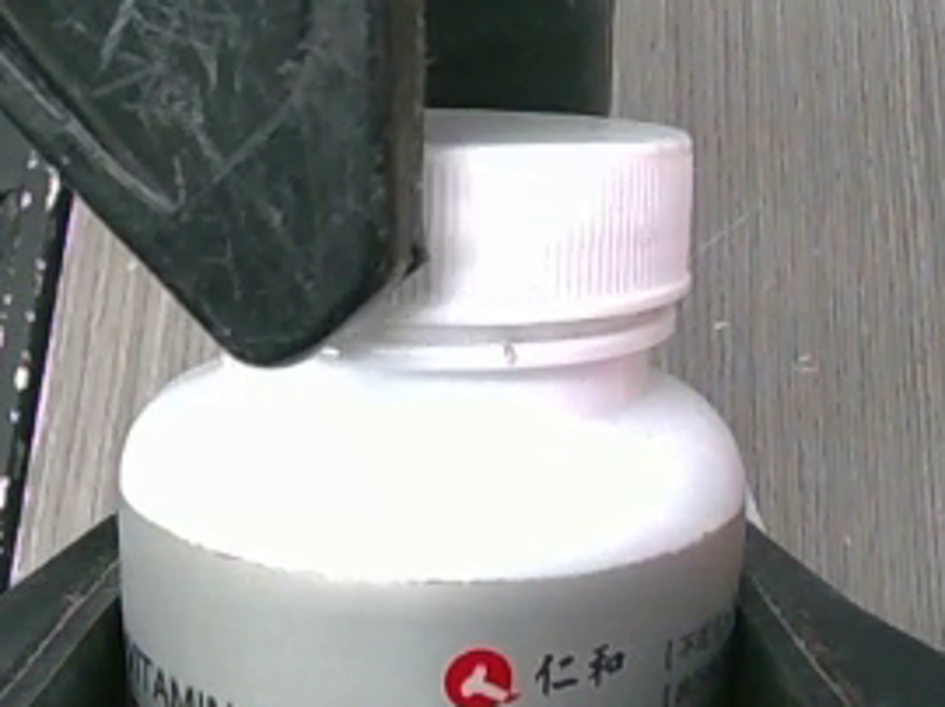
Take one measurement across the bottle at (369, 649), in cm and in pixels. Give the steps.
Physical span ≈ 4.5 cm
Edges: (127, 649), (726, 649)
Span in the image = 726 - 127 = 599 px
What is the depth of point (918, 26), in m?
0.369
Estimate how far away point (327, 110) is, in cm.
7.9
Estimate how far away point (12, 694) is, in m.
0.092
